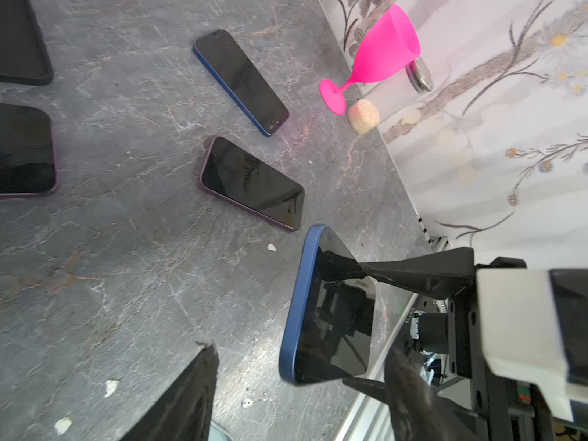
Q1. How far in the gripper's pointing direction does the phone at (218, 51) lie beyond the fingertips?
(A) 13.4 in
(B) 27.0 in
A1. A

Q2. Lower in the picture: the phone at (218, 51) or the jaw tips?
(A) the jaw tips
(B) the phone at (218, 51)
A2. A

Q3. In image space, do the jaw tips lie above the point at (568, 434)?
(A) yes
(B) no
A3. A

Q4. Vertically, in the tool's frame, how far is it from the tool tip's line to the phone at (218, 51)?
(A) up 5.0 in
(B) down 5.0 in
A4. A

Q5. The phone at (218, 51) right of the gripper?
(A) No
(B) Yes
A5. A

